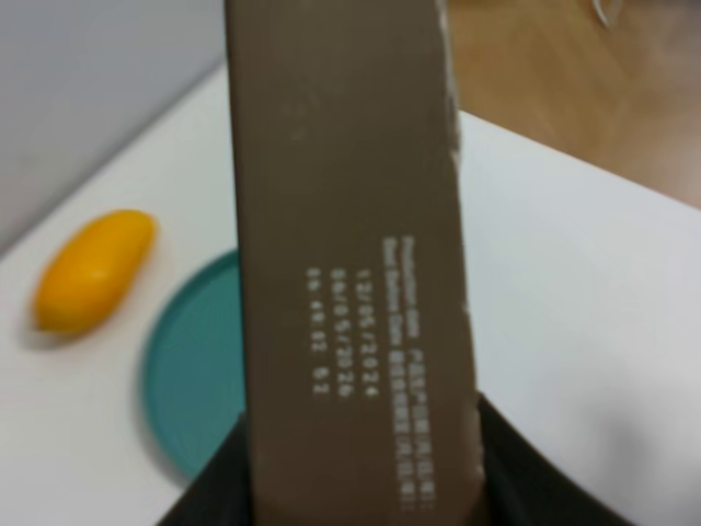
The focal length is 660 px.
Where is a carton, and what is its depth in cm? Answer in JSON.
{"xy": [352, 251], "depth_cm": 9.2}
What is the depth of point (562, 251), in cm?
56.3
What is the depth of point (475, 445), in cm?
9.0
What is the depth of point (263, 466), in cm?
9.0
